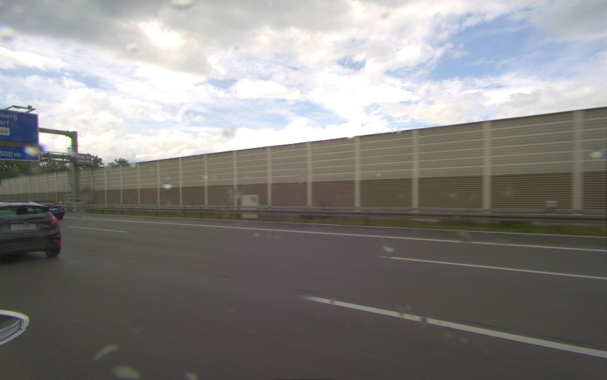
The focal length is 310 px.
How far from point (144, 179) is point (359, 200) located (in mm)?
27243

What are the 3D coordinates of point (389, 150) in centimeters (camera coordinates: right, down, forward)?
(581, -294, 2106)

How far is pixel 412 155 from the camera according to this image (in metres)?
20.3

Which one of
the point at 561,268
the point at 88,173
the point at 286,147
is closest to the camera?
the point at 561,268

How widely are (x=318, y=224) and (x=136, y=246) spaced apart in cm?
1079

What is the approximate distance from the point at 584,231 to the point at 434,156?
8259 mm

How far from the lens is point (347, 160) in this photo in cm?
2274

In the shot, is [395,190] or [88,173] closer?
[395,190]

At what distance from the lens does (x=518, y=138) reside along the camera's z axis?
1724cm

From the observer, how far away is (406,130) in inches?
799

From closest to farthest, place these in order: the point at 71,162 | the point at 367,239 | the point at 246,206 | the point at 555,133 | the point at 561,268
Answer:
1. the point at 561,268
2. the point at 367,239
3. the point at 555,133
4. the point at 246,206
5. the point at 71,162

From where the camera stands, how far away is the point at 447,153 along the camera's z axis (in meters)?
19.1

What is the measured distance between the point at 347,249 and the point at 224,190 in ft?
72.6

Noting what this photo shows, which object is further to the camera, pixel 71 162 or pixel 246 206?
pixel 71 162

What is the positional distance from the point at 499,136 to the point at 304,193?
44.0 ft

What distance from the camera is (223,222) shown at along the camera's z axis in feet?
64.1

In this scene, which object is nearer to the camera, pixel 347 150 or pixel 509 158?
pixel 509 158

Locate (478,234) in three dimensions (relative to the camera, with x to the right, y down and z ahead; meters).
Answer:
(7.06, 1.50, 12.53)

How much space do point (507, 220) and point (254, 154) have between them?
64.8 ft

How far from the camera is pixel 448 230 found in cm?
1479

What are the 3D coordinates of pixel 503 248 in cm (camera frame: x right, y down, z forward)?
(596, 150, 924)

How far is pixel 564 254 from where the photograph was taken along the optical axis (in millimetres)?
8270

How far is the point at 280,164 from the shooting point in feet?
85.2
